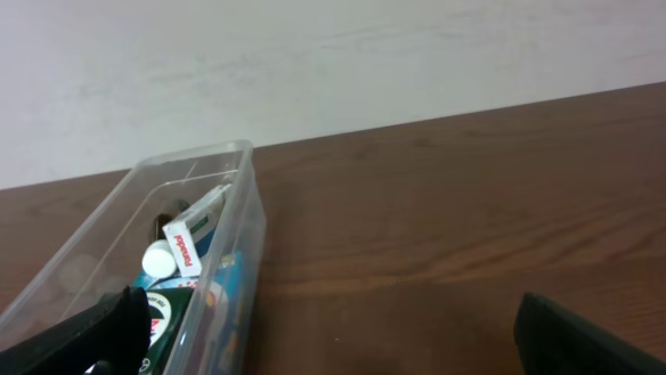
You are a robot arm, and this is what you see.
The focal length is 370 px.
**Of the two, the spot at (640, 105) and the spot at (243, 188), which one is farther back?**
spot at (640, 105)

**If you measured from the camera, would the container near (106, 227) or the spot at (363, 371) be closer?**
spot at (363, 371)

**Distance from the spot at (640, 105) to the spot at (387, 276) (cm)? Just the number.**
46.4

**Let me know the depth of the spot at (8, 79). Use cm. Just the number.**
57.3

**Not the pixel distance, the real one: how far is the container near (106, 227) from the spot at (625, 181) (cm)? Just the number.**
50.9

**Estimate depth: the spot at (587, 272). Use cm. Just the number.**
29.6

